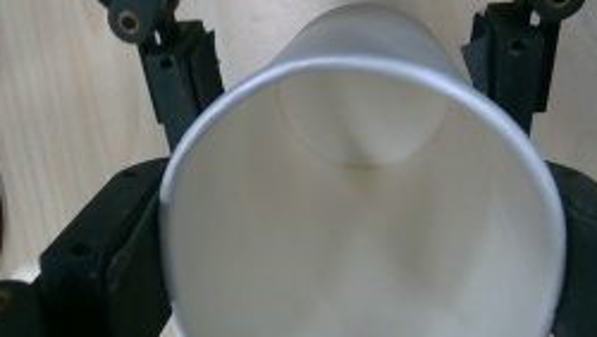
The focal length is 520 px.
Comparing how far the point at (228, 178) and the point at (87, 199) are from the camera, the farther is the point at (87, 199).
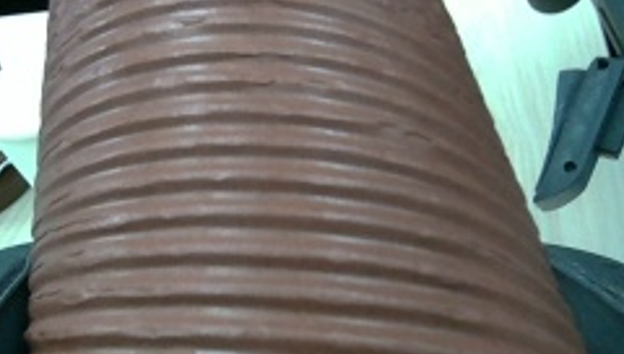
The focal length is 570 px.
Comparing how far the point at (510, 22) and the point at (523, 235) are from the camera, the farther is the point at (510, 22).
